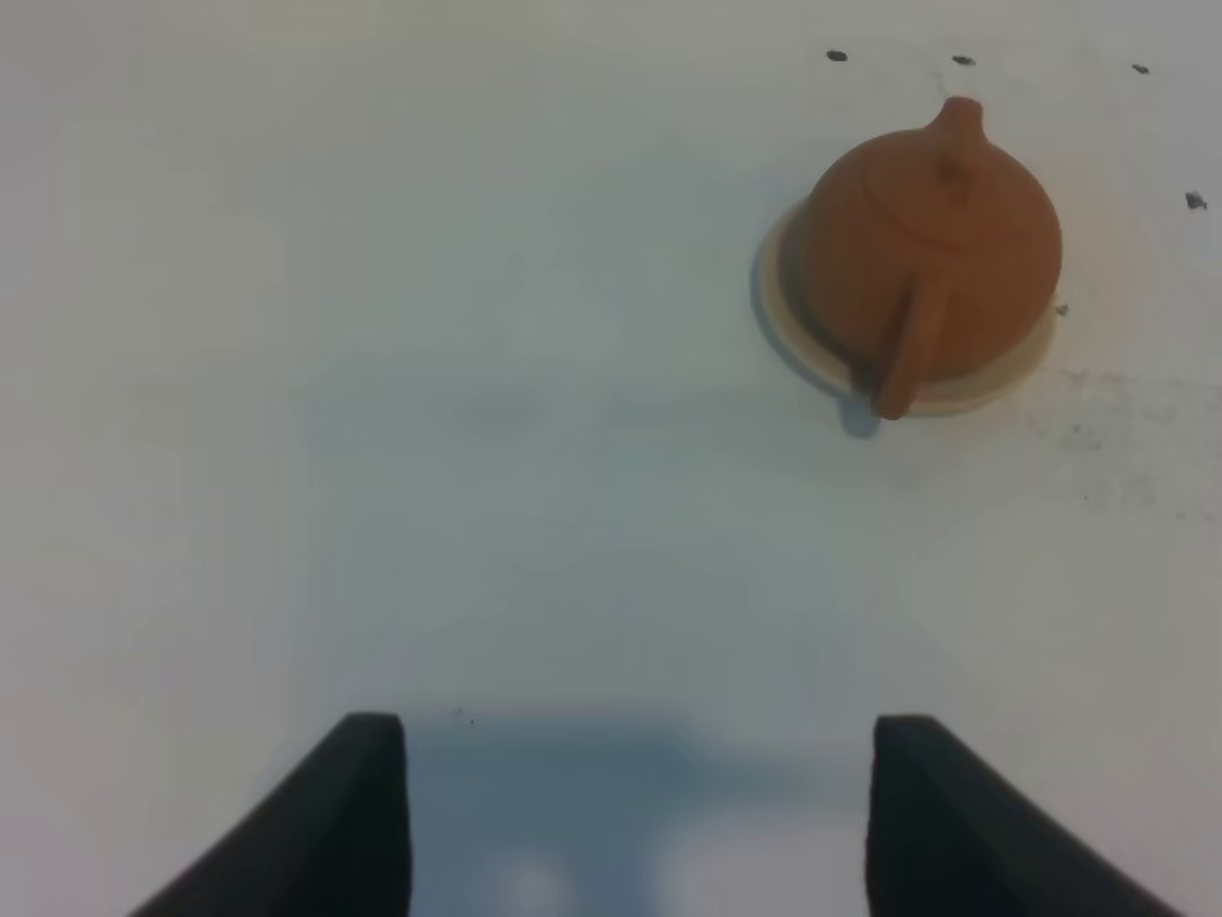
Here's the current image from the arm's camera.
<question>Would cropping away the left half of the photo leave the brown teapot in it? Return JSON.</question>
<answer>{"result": "yes"}</answer>
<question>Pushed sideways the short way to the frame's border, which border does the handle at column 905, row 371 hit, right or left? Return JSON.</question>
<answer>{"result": "right"}</answer>
